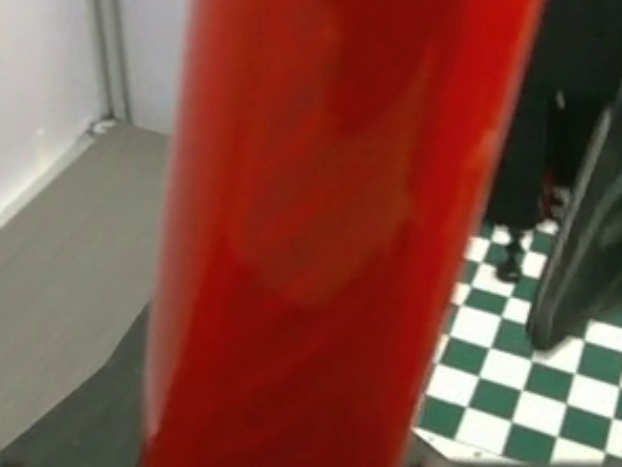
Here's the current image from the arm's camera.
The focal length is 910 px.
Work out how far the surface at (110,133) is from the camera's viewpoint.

108.0 centimetres.

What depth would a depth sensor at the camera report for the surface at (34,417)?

74.1 centimetres.

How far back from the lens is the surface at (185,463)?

6.3 centimetres.

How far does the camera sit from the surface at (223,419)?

6.1 centimetres.

